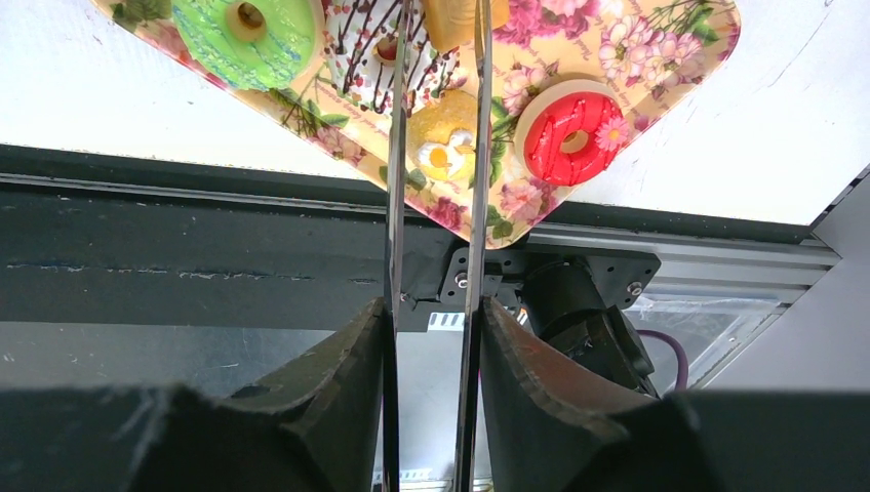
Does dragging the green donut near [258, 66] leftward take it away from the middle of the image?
yes
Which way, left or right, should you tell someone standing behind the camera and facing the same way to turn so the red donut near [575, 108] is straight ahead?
right
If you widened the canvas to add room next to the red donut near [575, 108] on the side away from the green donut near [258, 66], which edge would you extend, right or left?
right
